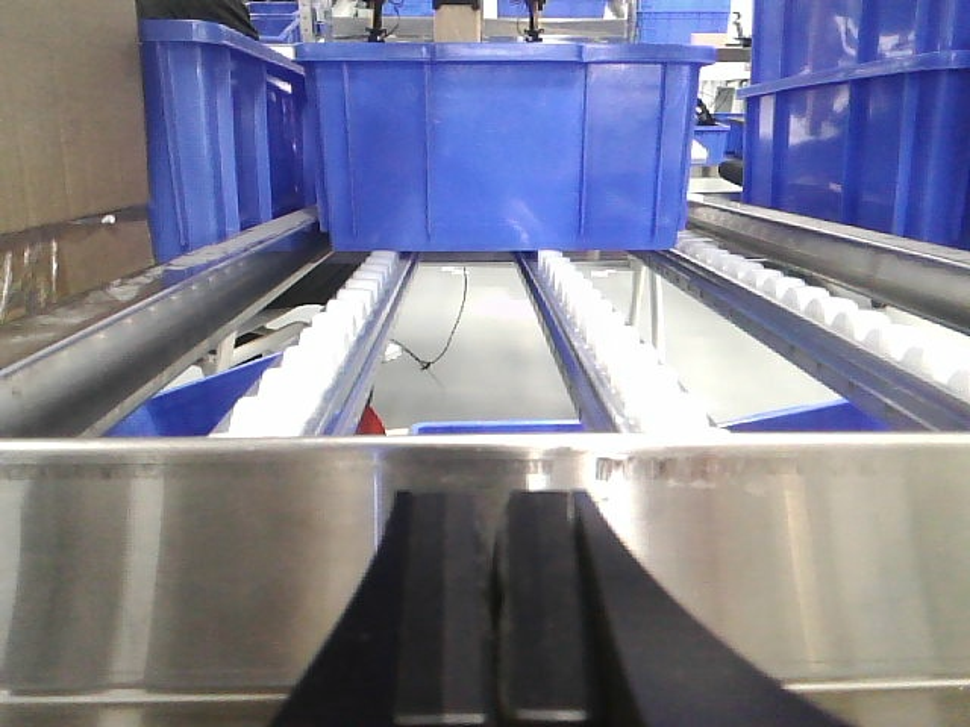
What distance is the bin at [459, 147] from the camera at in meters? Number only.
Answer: 0.657
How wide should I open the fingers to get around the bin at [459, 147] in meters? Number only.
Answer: 0.175
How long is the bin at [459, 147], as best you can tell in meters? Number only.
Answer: 0.328
